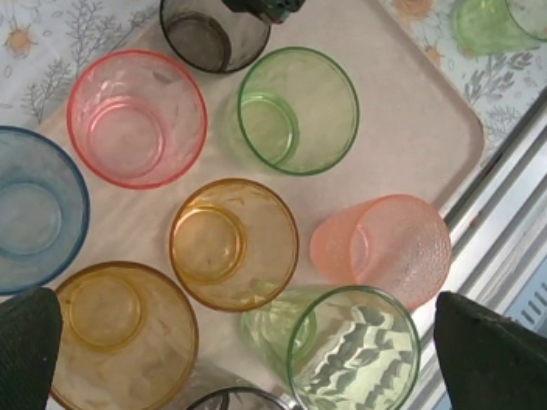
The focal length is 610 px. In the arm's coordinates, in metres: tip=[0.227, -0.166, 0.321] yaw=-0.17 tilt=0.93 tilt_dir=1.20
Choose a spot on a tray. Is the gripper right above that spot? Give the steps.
Tray: at (420, 140)
Where the gripper would land: (161, 273)
Error right in the picture ≈ 0.235 m
Error up in the picture ≈ 0.104 m
Picture right, in the arm's axes = (cos(yaw), sin(yaw)) = (cos(-0.17), sin(-0.17)) = (0.986, -0.169)
Picture up, in the arm's axes = (-sin(yaw), cos(yaw)) = (0.169, 0.986)
Move = error right × picture right + error up × picture up = 0.235 × (0.986, -0.169) + 0.104 × (0.169, 0.986) = (0.249, 0.063) m
New position = tip + move = (0.227, -0.166) + (0.249, 0.063) = (0.476, -0.103) m
Length of the move = √(0.249² + 0.063²) = 0.257 m
Lined up (within 0.02 m)? 0.257 ≥ 0.02, so no
